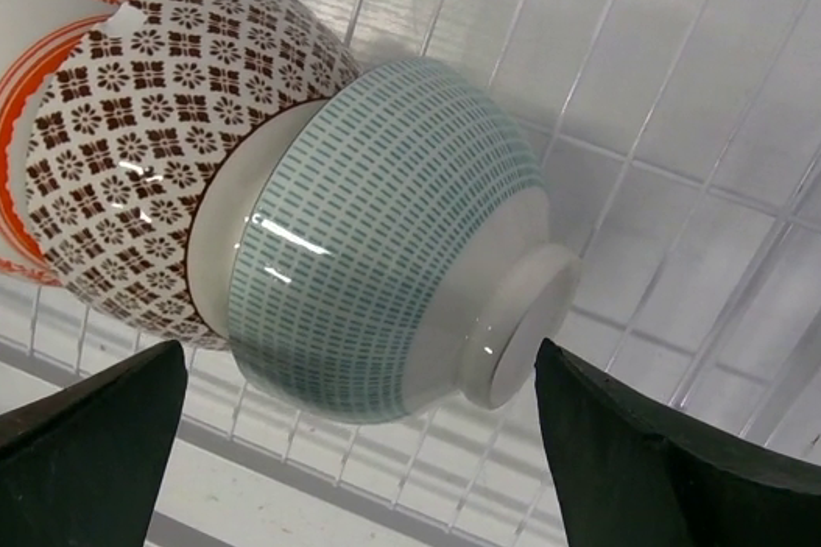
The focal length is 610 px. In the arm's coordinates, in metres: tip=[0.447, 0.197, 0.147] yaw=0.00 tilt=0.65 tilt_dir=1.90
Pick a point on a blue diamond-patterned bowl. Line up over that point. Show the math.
Blue diamond-patterned bowl: pixel (402, 281)
Going straight down, the gripper lands at: (356, 357)
Offset right in the image ≈ 0.012 m
Offset up in the image ≈ 0.020 m
Image right, in the arm's axes = (cos(yaw), sin(yaw)) = (cos(0.00), sin(0.00)) = (1.000, 0.000)
Image up, in the arm's axes = (-sin(yaw), cos(yaw)) = (0.000, 1.000)
Move = offset right · image right + offset up · image up = 0.012 · (1.000, 0.000) + 0.020 · (0.000, 1.000) = (0.012, 0.020) m
Goal = tip + move = (0.447, 0.197) + (0.012, 0.020) = (0.459, 0.217) m
Distance to move = √(0.012² + 0.020²) = 0.023 m
Lined up before the move (within 0.02 m)? 0.023 ≥ 0.02, so no
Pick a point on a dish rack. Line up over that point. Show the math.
Dish rack: pixel (672, 52)
Going straight down, the gripper lands at: (356, 357)
Offset right in the image ≈ 0.087 m
Offset up in the image ≈ 0.080 m
Image right, in the arm's axes = (cos(yaw), sin(yaw)) = (cos(0.00), sin(0.00)) = (1.000, 0.000)
Image up, in the arm's axes = (-sin(yaw), cos(yaw)) = (0.000, 1.000)
Move = offset right · image right + offset up · image up = 0.087 · (1.000, 0.000) + 0.080 · (0.000, 1.000) = (0.087, 0.080) m
Goal = tip + move = (0.447, 0.197) + (0.087, 0.080) = (0.534, 0.277) m
Distance to move = √(0.087² + 0.080²) = 0.118 m
Lined up before the move (within 0.02 m)? 0.118 ≥ 0.02, so no
